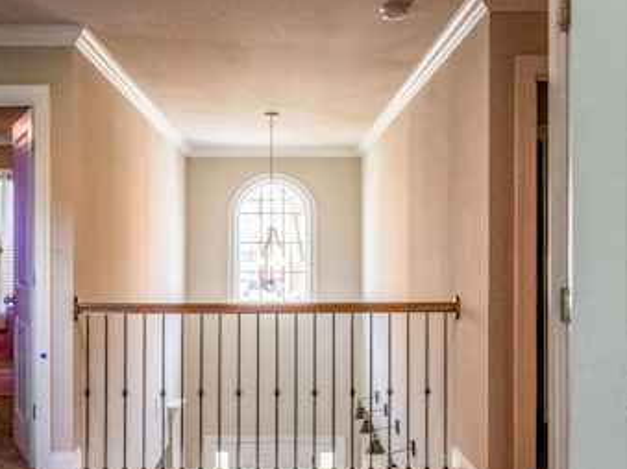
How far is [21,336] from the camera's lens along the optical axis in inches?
167

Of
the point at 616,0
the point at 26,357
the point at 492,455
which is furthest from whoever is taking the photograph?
the point at 26,357

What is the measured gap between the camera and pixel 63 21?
3677 millimetres

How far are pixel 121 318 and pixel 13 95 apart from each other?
5.72ft

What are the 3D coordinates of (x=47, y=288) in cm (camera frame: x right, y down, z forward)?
(-155, 32, 382)

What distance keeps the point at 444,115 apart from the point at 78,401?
112 inches

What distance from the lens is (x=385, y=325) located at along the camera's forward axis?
6.68 meters

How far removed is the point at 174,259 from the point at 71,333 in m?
4.18

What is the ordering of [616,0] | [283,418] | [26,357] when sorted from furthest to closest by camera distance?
[283,418]
[26,357]
[616,0]

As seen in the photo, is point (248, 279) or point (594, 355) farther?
point (248, 279)

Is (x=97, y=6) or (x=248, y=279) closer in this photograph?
(x=97, y=6)

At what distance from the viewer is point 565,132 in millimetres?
1698

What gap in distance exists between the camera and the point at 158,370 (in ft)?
21.8

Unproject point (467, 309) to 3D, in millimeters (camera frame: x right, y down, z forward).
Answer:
(840, 414, 3712)

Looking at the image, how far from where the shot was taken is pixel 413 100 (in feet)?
17.3

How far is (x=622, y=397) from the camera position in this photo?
5.32 ft

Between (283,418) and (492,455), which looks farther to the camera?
(283,418)

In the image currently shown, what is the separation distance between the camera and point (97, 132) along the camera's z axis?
436cm

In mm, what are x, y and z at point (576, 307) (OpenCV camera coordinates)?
(630, 176, 1634)

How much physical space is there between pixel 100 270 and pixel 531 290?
276 cm

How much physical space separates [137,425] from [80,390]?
1.60 meters

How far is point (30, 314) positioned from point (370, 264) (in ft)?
15.3

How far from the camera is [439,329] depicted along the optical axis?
14.9ft
